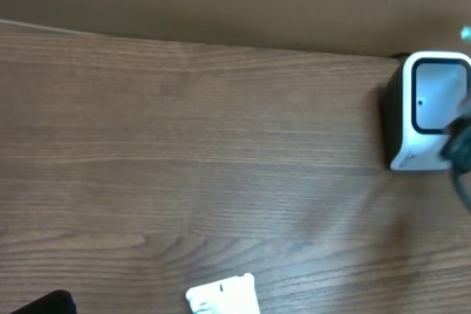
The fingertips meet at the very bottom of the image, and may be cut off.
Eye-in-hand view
Input: For the next grasp on the white tube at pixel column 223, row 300, shift left or shift right? Answer in a sentence.
Output: To line up with the white tube, the gripper must shift left.
Input: Is the gripper going to be short of the white tube even after moving 520 millimetres in the direction it points?
Output: No.
